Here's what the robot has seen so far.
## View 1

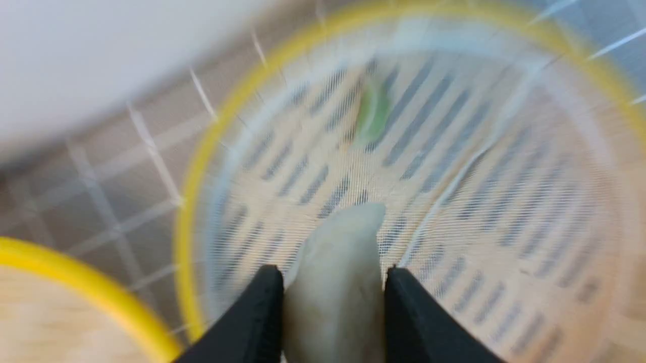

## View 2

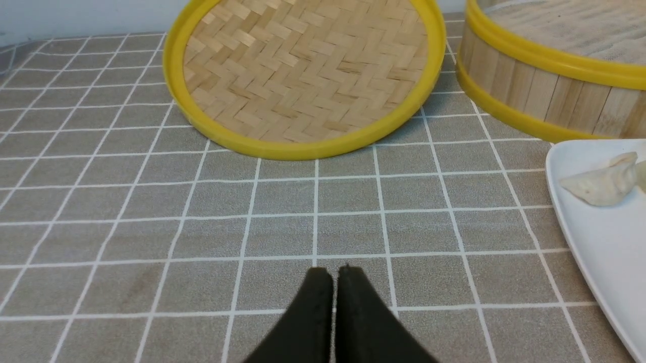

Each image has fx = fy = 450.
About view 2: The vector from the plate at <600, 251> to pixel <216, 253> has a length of 241 millimeters.
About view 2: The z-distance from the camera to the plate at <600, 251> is 283 millimeters.
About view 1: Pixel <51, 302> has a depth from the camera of 252 millimeters.
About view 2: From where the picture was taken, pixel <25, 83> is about 475 millimeters away.
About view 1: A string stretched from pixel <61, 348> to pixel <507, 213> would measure 265 millimeters.
